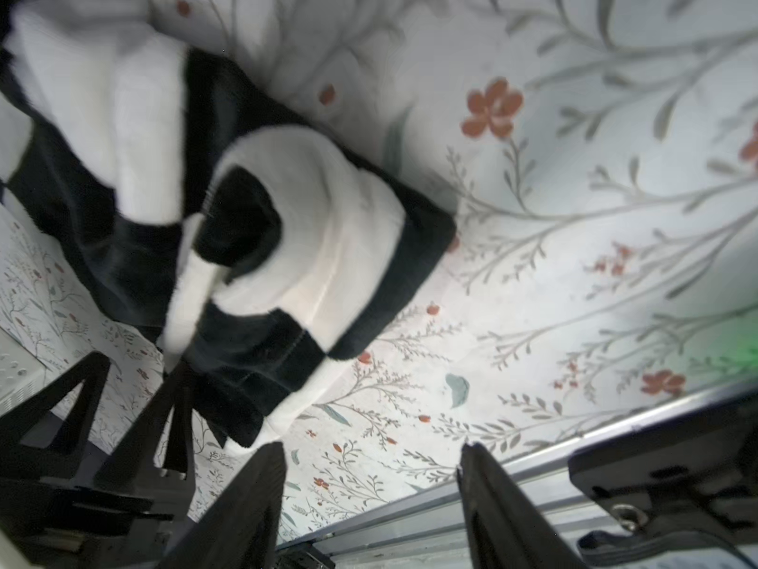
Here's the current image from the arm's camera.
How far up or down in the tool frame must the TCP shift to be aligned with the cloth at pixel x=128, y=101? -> 91 mm up
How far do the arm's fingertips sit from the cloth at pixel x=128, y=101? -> around 154 mm
